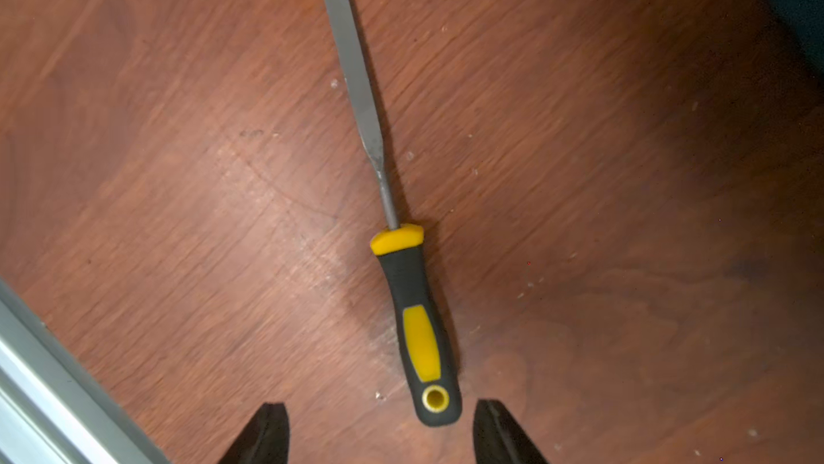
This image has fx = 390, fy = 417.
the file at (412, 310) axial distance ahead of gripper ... 1.4 in.
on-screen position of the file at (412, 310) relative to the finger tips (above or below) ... Above.
